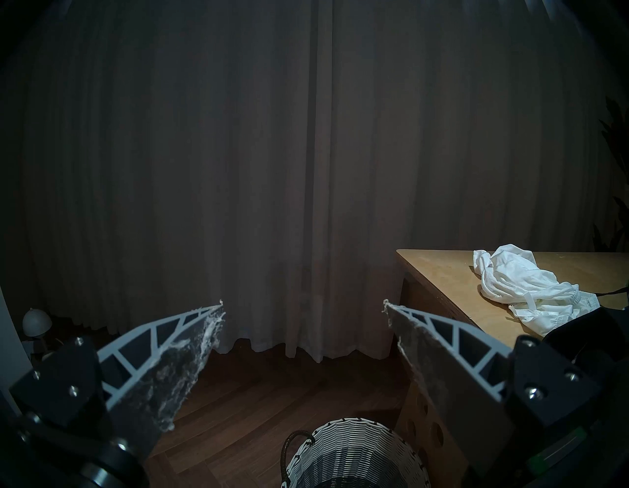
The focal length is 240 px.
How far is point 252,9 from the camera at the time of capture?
0.82 metres

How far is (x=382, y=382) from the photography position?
3.429 ft

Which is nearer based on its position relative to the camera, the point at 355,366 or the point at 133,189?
the point at 133,189

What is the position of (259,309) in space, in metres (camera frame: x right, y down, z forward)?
(-0.251, 0.333, 1.170)

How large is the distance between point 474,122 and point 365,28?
0.62 m

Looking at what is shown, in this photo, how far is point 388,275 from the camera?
1.13 metres

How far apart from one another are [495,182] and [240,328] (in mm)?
1465

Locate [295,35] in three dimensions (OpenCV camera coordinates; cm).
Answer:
(-5.9, -82.2, 84.1)

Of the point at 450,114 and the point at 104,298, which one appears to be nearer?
the point at 450,114

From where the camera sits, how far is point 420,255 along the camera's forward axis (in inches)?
19.44

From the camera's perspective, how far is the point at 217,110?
0.92m

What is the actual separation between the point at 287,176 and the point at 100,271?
42.77 inches

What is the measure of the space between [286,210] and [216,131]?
17.20 inches

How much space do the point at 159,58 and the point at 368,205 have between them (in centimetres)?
111.8

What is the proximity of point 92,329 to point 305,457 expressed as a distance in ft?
4.81

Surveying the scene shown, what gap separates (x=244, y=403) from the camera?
0.91 meters

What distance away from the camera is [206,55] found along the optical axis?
0.86m

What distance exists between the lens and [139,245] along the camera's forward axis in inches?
42.19

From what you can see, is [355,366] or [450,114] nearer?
[450,114]

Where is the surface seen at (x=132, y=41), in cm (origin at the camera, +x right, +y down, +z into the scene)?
(-80.7, -91.2, 81.6)

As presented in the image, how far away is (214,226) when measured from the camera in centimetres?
104.1
